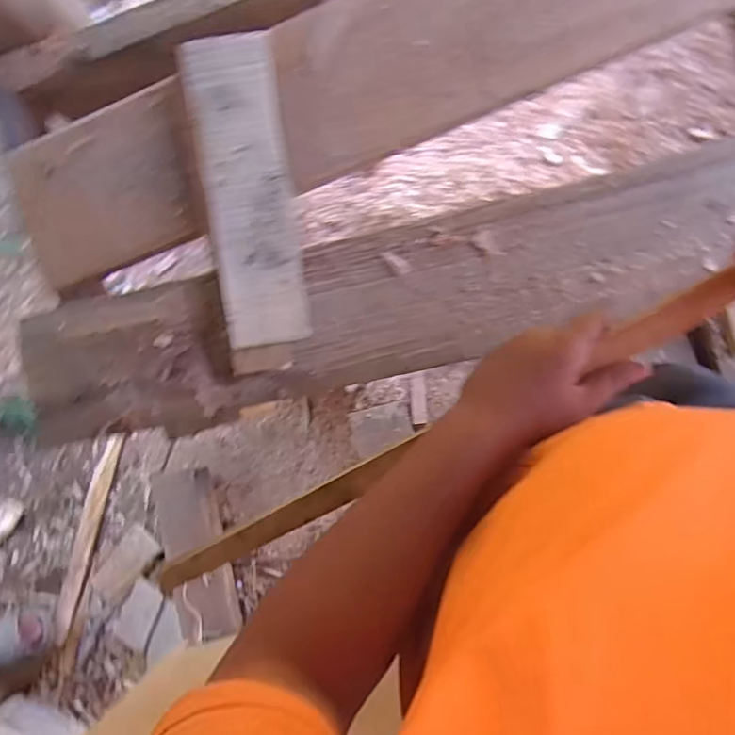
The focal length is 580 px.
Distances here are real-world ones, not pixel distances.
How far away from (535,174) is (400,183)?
31.4 cm

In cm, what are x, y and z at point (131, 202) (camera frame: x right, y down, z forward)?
(-26.4, -18.5, 65.1)

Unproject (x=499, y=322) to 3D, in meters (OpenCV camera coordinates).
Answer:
(0.138, -0.047, 0.606)

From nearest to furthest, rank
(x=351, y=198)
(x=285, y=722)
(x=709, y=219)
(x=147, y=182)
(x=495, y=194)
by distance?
(x=285, y=722) → (x=709, y=219) → (x=147, y=182) → (x=495, y=194) → (x=351, y=198)

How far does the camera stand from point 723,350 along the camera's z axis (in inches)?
44.60

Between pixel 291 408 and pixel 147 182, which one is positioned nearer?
pixel 147 182

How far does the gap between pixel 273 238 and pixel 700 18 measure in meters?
0.473

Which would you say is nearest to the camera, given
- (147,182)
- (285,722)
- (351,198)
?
(285,722)

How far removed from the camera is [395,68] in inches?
23.97

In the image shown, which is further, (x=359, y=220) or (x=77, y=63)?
(x=359, y=220)

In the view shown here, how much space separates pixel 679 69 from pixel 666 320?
1173mm

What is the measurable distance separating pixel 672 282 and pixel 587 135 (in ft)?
3.298

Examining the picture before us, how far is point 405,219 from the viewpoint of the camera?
1.253m

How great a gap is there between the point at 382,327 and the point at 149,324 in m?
0.256

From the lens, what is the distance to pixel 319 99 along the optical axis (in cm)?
61.8

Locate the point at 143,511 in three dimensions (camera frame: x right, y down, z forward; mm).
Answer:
(-561, 360, 1459)

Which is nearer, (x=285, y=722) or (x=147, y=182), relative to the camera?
(x=285, y=722)

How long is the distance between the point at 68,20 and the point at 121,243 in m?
0.292

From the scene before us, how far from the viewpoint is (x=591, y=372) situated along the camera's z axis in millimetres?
444

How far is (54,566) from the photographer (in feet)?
4.874

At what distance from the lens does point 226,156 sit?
2.013 ft

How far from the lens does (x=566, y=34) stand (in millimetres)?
582

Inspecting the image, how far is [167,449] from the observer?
147.8 centimetres
